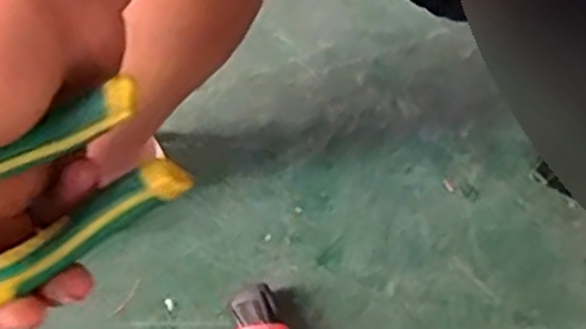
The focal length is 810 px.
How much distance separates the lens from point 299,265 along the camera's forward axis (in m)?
0.822

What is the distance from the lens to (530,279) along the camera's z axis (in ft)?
2.657

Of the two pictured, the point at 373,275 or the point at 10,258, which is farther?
the point at 373,275

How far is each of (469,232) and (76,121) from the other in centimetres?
61.8

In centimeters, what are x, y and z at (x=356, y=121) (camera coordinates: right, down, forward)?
(6.9, -4.5, 88.6)

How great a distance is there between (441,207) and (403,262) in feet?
0.247

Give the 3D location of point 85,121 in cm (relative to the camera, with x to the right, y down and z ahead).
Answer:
(-7.0, -1.4, 27.3)

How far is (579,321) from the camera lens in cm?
78.8

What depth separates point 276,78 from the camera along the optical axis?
91.5 cm

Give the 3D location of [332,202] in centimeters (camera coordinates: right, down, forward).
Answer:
(4.2, 4.1, 84.7)

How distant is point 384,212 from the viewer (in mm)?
843

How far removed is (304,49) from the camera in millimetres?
932

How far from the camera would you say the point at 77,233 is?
0.285m

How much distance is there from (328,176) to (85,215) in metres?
0.582

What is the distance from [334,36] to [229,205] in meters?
0.239

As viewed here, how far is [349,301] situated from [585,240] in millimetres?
250

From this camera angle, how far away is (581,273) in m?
0.811

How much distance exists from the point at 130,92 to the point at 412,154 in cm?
62.9

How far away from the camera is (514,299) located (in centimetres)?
80.1
